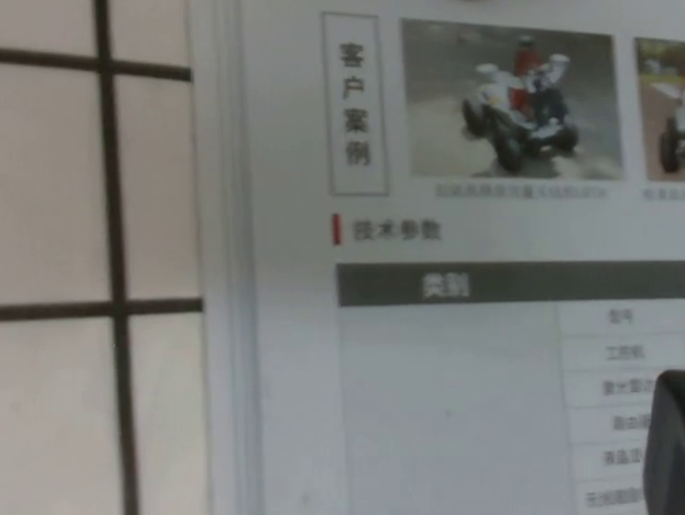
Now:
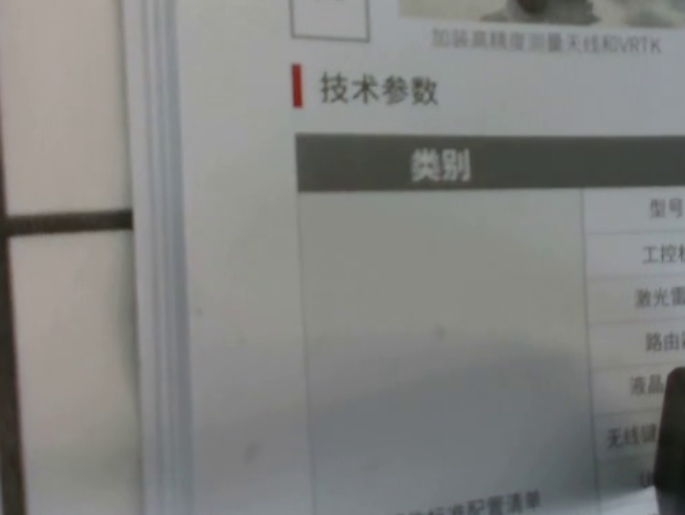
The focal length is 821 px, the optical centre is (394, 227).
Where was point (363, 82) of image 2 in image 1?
[385, 225]
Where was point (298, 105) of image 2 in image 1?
[337, 243]
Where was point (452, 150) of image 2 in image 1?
[454, 274]
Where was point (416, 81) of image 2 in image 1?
[425, 223]
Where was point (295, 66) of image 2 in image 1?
[335, 215]
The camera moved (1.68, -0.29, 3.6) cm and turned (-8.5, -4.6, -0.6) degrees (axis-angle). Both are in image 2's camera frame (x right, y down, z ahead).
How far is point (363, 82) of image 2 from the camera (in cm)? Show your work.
Match in image 1: (385, 225)
Lens distortion: small
With the camera's turn undone = (385, 225) rotated by (8.5, 4.6, 0.6) degrees = (452, 102)
Parallax in x = 452 - 363 = 89 px
Pixels from centre = 452 - 394 = 58 px
Depth = (focal length * move right - pixels from centre * move ahead) / parallax = (821 * 1.68 - 58 * 3.6) / 89 = (1379.28 - 208.8) / 89 = 1170.48 / 89 = 13.2 cm
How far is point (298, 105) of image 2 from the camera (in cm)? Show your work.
Match in image 1: (337, 243)
Lens distortion: small
With the camera's turn undone = (337, 243) rotated by (8.5, 4.6, 0.6) degrees = (403, 120)
Parallax in x = 403 - 298 = 105 px
Pixels from centre = 403 - 394 = 9 px
Depth = (focal length * move right - pixels from centre * move ahead) / parallax = (821 * 1.68 - 9 * 3.6) / 105 = (1379.28 - 32.4) / 105 = 1346.88 / 105 = 12.8 cm
